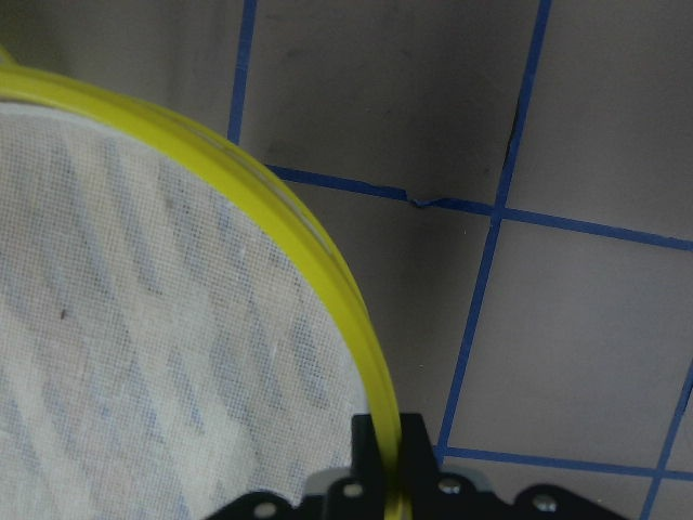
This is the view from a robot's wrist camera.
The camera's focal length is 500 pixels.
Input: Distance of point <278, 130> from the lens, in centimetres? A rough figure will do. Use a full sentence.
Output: Point <278, 130> is at a depth of 42 cm.
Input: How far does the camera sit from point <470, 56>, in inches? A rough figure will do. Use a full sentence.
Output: In this image, the depth of point <470, 56> is roughly 16 in.
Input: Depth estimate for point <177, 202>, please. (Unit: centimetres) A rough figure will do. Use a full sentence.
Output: From the viewpoint of this photo, point <177, 202> is 15 cm away.
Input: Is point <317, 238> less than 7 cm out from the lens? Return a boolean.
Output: false
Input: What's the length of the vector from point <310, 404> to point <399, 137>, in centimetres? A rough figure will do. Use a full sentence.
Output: The direct distance between point <310, 404> and point <399, 137> works out to 31 cm.
